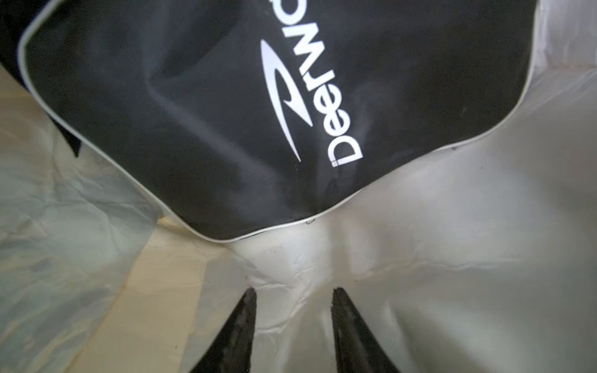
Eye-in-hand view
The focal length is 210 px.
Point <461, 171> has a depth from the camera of 162 millimetres.
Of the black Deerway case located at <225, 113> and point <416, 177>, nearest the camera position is the black Deerway case located at <225, 113>.
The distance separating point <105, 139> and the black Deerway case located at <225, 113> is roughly 77 millimetres.
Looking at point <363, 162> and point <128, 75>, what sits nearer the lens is point <128, 75>.
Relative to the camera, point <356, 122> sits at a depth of 159 millimetres.
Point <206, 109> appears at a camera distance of 140 millimetres.
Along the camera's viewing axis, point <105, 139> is 134 millimetres out.
